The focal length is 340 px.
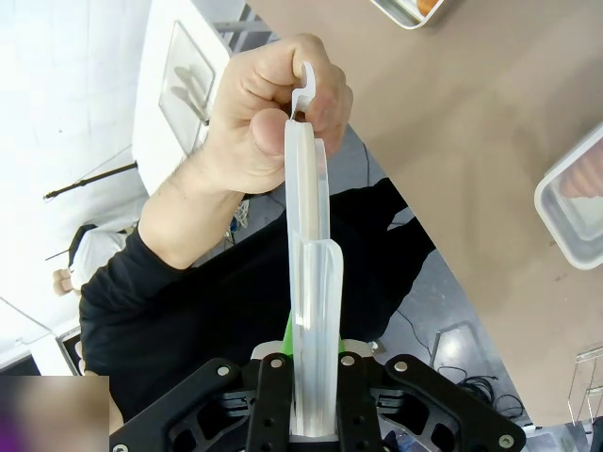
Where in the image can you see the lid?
(307, 311)

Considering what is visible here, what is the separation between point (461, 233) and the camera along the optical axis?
50.9 cm

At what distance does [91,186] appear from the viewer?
2.413 meters

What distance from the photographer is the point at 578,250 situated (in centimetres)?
33.7

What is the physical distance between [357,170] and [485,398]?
1.560m

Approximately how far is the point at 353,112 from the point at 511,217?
1.047 feet

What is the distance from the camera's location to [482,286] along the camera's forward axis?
510 mm

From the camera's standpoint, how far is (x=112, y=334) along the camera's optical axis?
434 millimetres

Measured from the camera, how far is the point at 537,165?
1.241 ft

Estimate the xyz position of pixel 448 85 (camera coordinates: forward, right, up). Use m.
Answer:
(0.431, 0.211, 0.203)

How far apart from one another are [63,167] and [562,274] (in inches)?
107.19

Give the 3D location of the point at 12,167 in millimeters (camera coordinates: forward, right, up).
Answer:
(1673, -1940, 399)

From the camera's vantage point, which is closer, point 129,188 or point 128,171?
point 128,171

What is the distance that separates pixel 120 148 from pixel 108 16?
44.07 inches

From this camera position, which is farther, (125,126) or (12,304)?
(12,304)

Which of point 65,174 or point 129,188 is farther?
point 129,188

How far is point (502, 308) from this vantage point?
492 millimetres

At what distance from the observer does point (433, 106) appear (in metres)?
0.465
